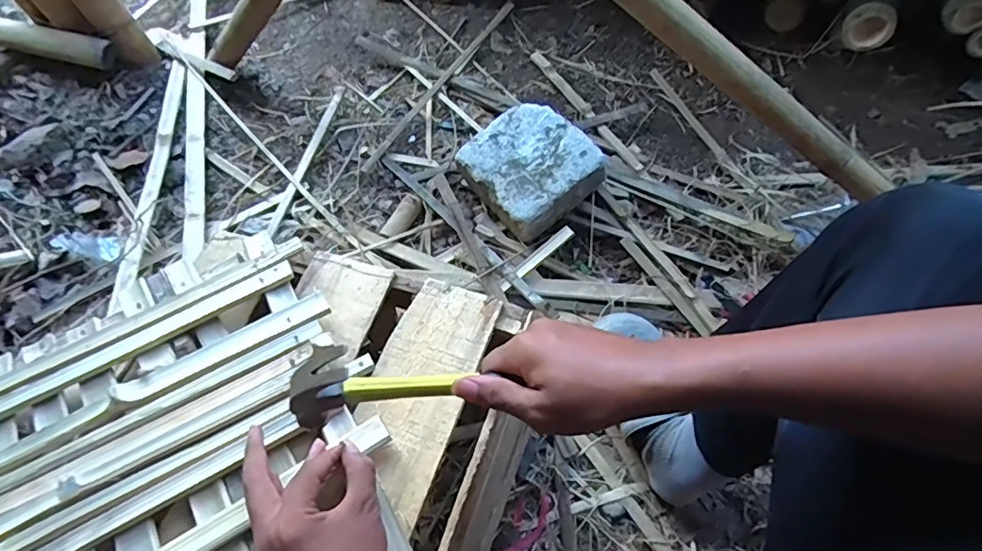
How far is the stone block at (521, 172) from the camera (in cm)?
98.7
